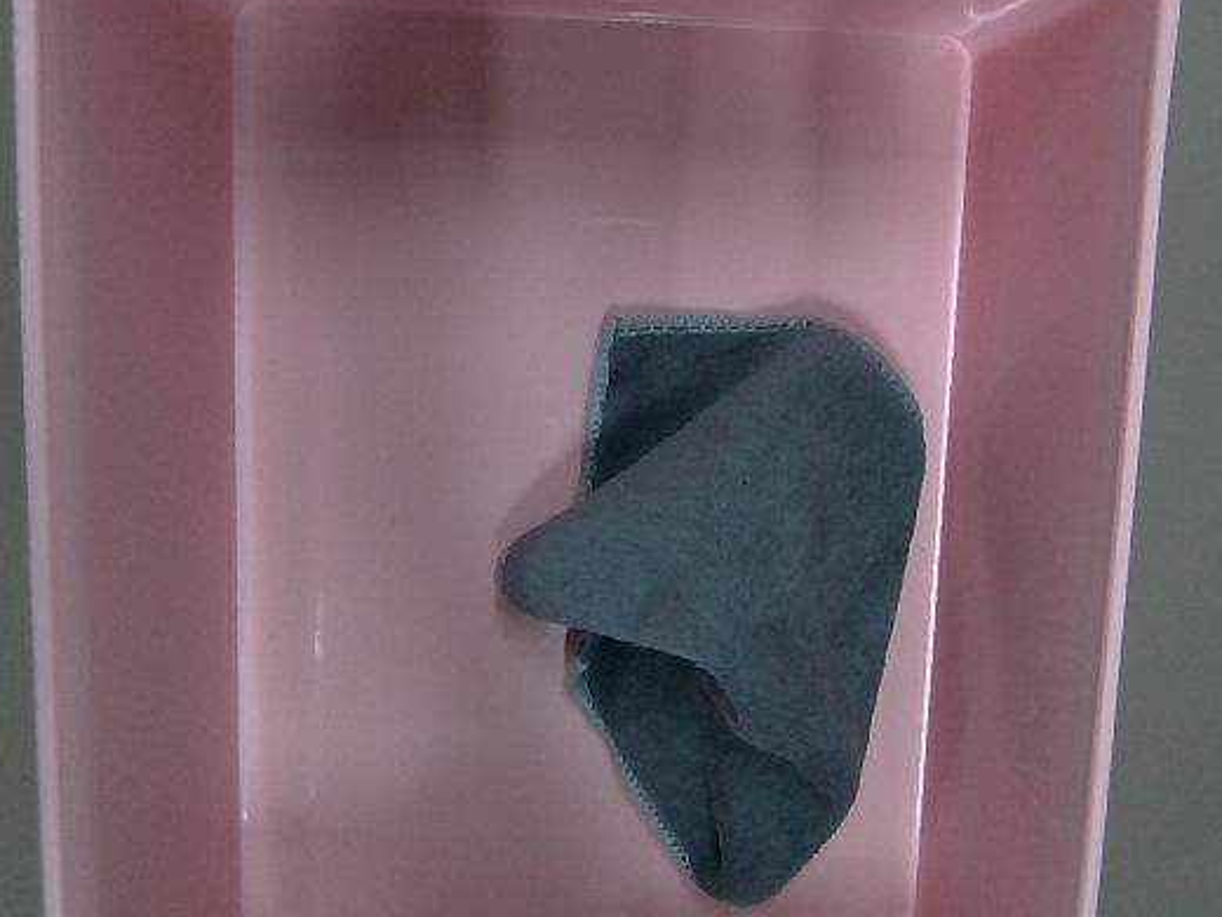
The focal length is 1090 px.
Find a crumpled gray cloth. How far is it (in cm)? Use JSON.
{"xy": [750, 591], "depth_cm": 29.7}
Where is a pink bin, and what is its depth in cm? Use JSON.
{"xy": [1056, 379], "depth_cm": 28.8}
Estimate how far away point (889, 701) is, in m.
0.36
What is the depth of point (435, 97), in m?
0.33
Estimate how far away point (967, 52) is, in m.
0.34
